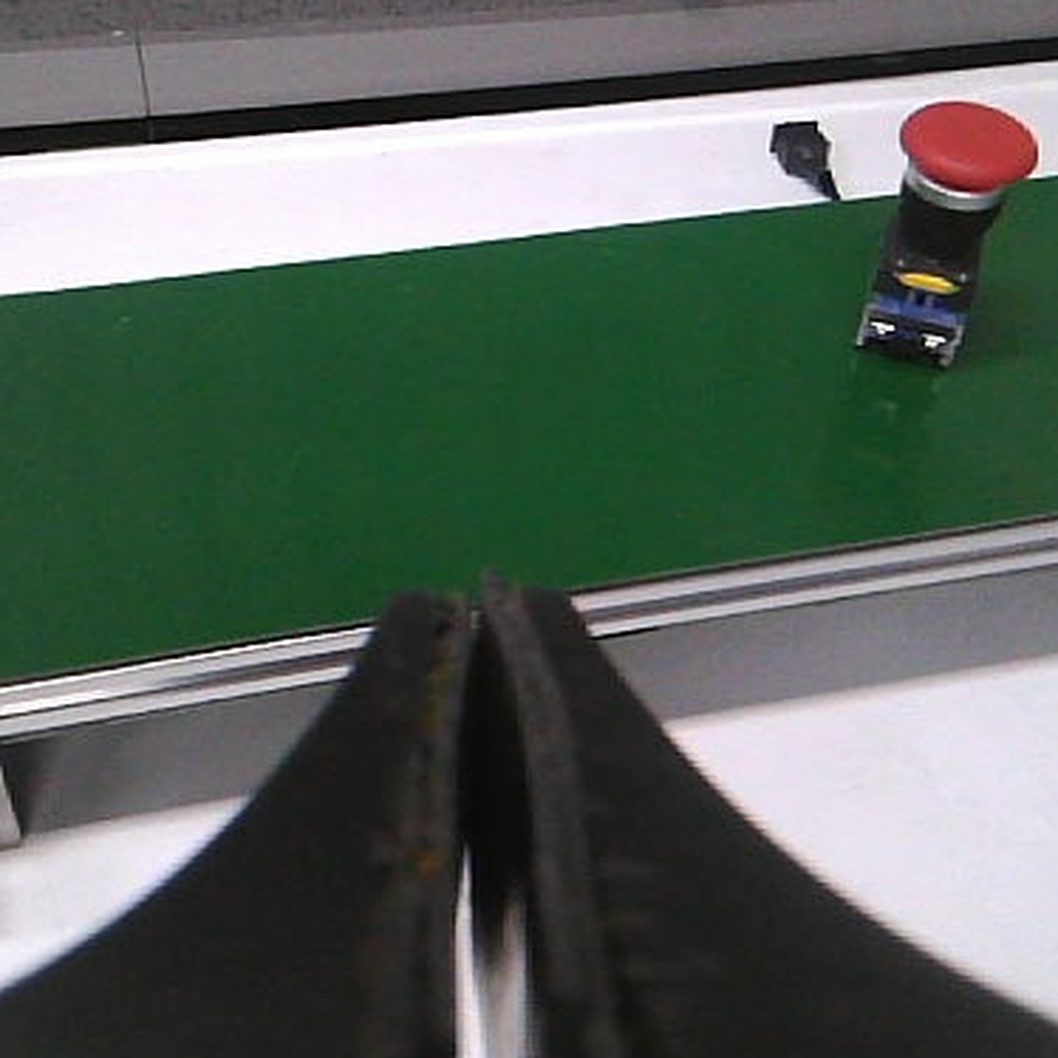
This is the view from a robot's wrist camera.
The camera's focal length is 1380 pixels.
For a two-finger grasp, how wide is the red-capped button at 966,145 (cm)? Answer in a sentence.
Measured across, the red-capped button at 966,145 comes to 3.7 cm.
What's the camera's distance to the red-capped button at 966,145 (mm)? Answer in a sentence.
The camera sees the red-capped button at 966,145 at a depth of 391 mm.
